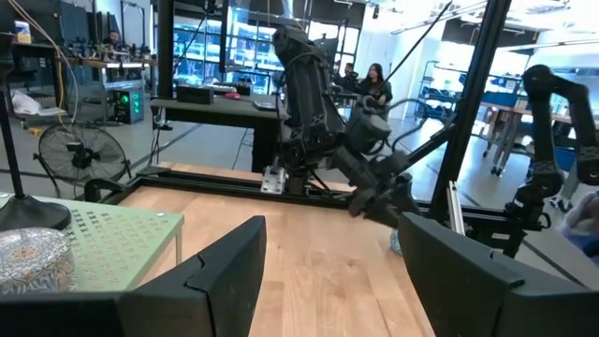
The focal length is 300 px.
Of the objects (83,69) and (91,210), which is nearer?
(91,210)

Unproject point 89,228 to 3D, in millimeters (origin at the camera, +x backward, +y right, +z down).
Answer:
(-291, -206, 55)

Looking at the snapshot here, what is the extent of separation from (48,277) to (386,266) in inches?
18.75

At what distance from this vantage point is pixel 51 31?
12.587 ft

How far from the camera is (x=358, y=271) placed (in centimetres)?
51.1

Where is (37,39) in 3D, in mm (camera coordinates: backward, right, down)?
(-3634, -3198, -1598)

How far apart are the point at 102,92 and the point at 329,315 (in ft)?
16.18

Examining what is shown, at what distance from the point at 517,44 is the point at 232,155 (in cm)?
483.7

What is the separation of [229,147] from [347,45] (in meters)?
2.67

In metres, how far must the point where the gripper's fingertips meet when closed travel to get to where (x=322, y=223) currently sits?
0.56

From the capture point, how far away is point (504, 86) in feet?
15.76

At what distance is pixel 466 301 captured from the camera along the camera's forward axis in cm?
6.9

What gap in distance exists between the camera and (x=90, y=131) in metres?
2.13

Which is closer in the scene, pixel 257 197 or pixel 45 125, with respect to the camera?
pixel 257 197

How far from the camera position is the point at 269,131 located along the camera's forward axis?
106.8cm

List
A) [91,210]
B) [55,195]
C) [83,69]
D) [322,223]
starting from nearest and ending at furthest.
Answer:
[91,210] → [322,223] → [55,195] → [83,69]

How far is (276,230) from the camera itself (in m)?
0.60

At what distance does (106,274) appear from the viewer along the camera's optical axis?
0.24 metres

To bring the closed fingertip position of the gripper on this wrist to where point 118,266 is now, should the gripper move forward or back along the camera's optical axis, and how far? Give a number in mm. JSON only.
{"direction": "forward", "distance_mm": 140}

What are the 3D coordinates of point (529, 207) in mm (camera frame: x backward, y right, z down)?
(-735, 557, 87)

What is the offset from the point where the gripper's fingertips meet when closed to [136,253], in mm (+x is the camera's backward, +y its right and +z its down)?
(-158, -158, 54)

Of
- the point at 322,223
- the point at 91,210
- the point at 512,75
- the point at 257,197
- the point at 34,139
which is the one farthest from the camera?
the point at 512,75

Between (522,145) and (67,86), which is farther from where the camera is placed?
(522,145)

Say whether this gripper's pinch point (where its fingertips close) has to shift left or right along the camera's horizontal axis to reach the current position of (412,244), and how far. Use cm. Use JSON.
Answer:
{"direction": "right", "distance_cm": 2.5}

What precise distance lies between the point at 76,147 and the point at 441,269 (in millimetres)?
2627

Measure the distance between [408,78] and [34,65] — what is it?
542.4 centimetres

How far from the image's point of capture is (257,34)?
427.1 cm
